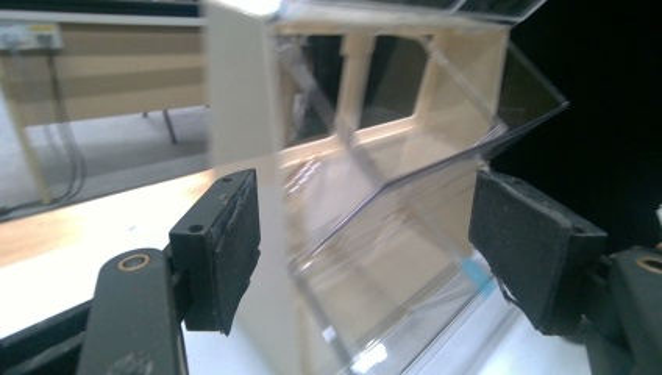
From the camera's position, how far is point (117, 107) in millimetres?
1371

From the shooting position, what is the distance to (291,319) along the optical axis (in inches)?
8.59

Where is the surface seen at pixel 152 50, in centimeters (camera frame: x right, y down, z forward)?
(-70.5, -54.0, 132.5)

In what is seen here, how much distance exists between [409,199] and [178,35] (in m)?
1.397

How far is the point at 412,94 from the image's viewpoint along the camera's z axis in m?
0.380

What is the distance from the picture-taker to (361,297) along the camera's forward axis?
217 millimetres

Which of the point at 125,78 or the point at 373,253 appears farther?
the point at 125,78

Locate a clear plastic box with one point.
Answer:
[391, 217]

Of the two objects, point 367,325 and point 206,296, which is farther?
point 367,325

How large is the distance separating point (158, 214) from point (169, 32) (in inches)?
46.37

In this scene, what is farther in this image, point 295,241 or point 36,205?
point 36,205

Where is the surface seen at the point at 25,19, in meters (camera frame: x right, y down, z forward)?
(-0.923, -0.509, 1.021)

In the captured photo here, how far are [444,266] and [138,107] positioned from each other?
151.2 centimetres

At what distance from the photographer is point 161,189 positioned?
0.464 m

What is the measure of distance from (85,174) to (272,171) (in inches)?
67.91

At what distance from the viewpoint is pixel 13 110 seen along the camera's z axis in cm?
117.8

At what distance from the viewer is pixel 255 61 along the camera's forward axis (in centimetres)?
16.8

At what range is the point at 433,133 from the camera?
14.96 inches
